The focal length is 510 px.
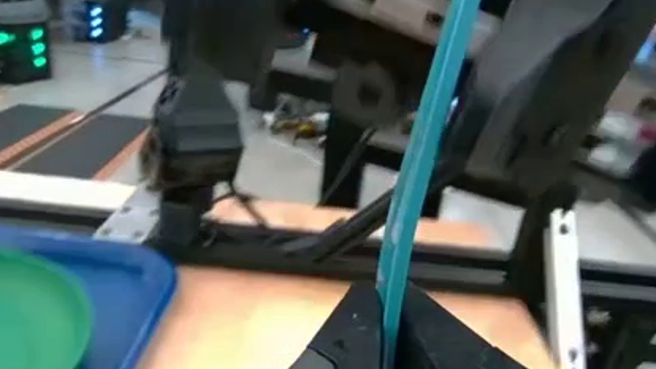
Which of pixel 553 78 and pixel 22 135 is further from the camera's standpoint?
pixel 22 135

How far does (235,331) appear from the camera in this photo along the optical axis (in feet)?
1.433

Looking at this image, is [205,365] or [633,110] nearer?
[633,110]

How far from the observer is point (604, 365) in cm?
55.8

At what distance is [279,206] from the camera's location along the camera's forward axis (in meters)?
0.671

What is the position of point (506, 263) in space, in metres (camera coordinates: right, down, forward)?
(0.199, 0.089, 0.567)

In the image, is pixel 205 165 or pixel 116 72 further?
pixel 116 72

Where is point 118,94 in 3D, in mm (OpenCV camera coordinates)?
(-1803, -768, 4461)

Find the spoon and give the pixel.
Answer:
[428, 140]

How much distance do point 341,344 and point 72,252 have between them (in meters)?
0.493

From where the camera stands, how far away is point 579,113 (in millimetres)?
121

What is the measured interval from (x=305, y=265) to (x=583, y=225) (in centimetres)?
261.0

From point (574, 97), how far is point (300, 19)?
3.01 inches

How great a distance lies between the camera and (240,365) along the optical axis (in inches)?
15.72

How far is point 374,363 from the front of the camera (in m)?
0.070

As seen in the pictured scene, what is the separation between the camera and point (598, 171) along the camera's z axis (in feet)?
0.481

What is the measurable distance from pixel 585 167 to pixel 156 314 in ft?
1.209

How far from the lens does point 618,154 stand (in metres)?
0.143
